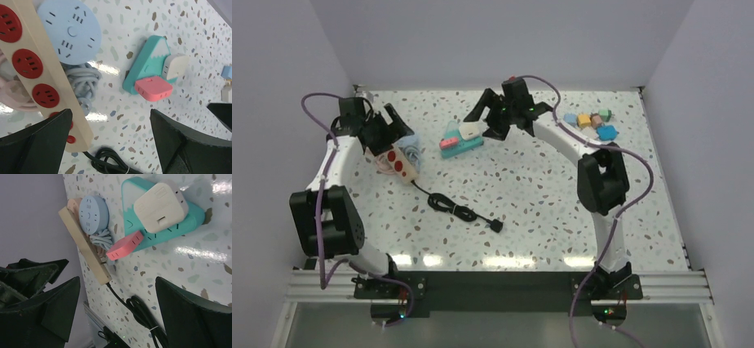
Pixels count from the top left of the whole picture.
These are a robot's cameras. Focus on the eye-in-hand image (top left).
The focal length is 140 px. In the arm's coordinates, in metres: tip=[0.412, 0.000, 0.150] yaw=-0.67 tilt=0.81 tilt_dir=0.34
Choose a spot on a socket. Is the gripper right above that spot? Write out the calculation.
Socket: pixel (27, 63)
Where the gripper would land: (80, 92)
Gap right in the picture: about -0.072 m
Gap up in the picture: about 0.049 m
Picture right, in the arm's axes = (cos(yaw), sin(yaw)) = (cos(-0.67), sin(-0.67)) = (0.784, -0.621)
Picture up, in the arm's axes = (-sin(yaw), cos(yaw)) = (0.621, 0.784)
Move = gap right * picture right + gap up * picture up = -0.072 * (0.784, -0.621) + 0.049 * (0.621, 0.784) = (-0.026, 0.083) m
Target = tip + move = (0.412, 0.000) + (-0.026, 0.083) = (0.386, 0.083) m
Distance to move = sqrt((-0.026)^2 + 0.083^2) = 0.087 m
Lined up (within 0.02 m)? 0.087 >= 0.02, so no
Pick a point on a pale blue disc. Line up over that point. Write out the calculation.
Pale blue disc: pixel (70, 32)
Where the gripper would land: (80, 92)
Gap right in the picture: about -0.015 m
Gap up in the picture: about 0.094 m
Picture right, in the arm's axes = (cos(yaw), sin(yaw)) = (cos(-0.67), sin(-0.67)) = (0.784, -0.621)
Picture up, in the arm's axes = (-sin(yaw), cos(yaw)) = (0.621, 0.784)
Move = gap right * picture right + gap up * picture up = -0.015 * (0.784, -0.621) + 0.094 * (0.621, 0.784) = (0.047, 0.083) m
Target = tip + move = (0.412, 0.000) + (0.047, 0.083) = (0.459, 0.083) m
Distance to move = sqrt(0.047^2 + 0.083^2) = 0.095 m
Lined up already (within 0.02 m)? 0.095 >= 0.02, so no
